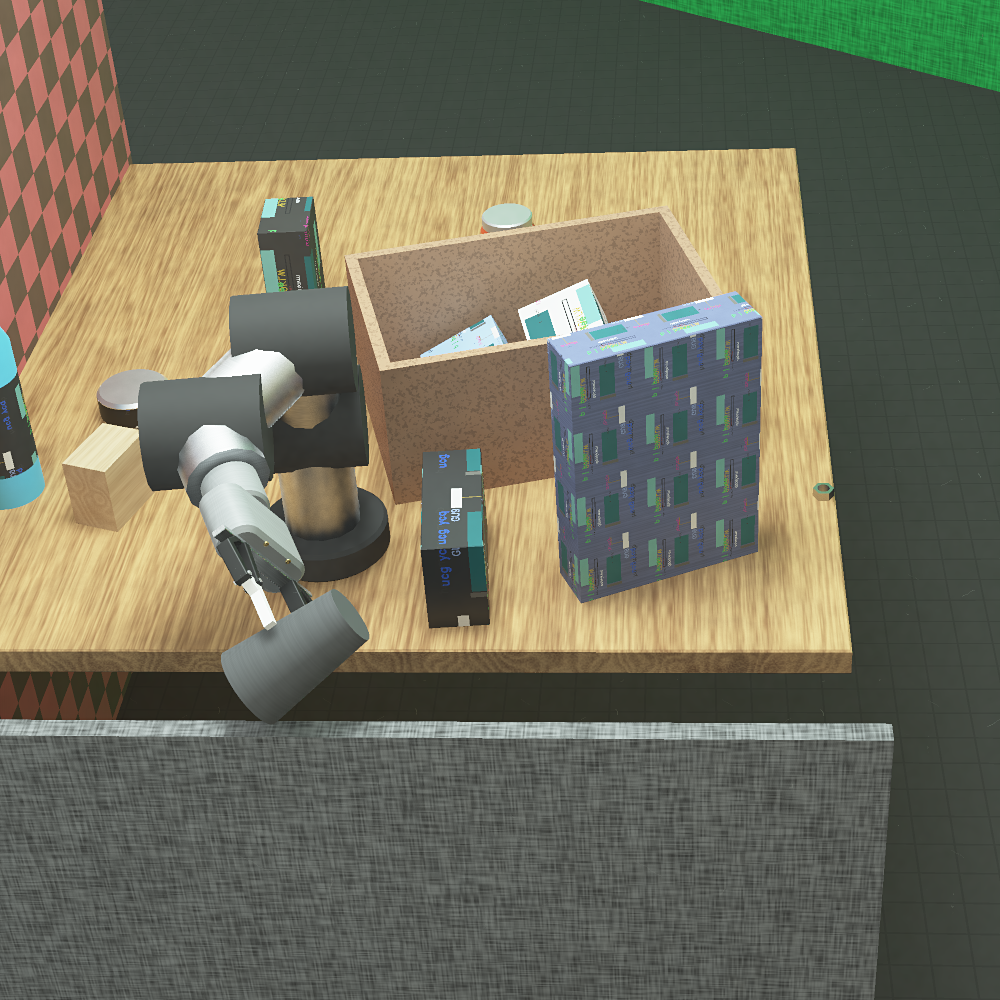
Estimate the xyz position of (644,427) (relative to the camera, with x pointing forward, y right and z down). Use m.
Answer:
(1.817, 0.137, -0.069)

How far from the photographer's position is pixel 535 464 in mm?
2075

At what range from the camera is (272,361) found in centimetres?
177.9

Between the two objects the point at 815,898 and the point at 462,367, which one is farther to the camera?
the point at 462,367

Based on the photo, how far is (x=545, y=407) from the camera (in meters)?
2.035

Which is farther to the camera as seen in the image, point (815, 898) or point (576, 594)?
point (576, 594)

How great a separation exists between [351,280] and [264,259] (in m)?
0.183

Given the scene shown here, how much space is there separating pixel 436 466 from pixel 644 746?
47.5 cm

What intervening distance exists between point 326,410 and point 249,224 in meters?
0.833

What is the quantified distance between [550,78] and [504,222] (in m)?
2.208

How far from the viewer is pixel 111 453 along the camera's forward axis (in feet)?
6.690

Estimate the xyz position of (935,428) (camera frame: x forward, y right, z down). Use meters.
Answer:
(3.182, 0.723, -0.119)

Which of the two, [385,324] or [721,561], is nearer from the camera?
[721,561]

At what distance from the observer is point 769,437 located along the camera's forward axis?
6.978ft

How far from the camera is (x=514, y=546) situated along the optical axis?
1.993 metres

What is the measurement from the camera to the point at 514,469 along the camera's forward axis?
207.3 cm

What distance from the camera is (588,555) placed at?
1878 millimetres
